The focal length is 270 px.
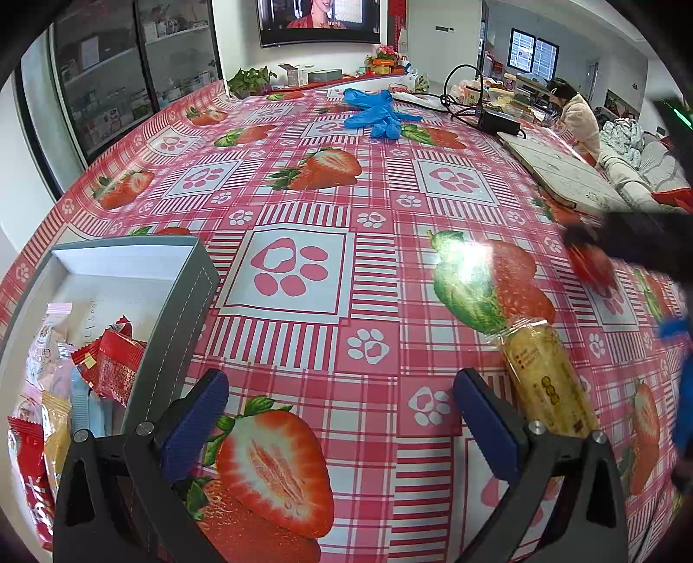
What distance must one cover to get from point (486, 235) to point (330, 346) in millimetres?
135

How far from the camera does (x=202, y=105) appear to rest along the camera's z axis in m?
0.364

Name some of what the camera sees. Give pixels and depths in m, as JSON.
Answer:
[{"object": "yellow biscuit pack", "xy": [546, 381], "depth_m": 0.091}]

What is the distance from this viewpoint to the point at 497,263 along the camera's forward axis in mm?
151

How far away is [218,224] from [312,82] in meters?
2.360

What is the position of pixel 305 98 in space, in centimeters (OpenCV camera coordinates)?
(-6.8, -38.9, 41.5)

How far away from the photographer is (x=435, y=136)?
0.920 ft

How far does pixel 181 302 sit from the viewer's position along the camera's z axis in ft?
0.355

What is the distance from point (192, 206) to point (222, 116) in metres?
0.338

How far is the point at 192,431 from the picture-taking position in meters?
0.071

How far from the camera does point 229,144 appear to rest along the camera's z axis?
28.4 centimetres

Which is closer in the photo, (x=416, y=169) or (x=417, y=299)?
(x=417, y=299)

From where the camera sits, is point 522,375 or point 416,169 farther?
point 416,169

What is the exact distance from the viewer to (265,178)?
0.215 m

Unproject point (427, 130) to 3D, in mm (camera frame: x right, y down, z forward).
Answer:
(118, -224, 295)

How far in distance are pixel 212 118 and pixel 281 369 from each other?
1.612 feet

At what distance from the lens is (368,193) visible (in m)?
0.196

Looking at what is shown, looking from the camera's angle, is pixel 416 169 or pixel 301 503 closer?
pixel 301 503
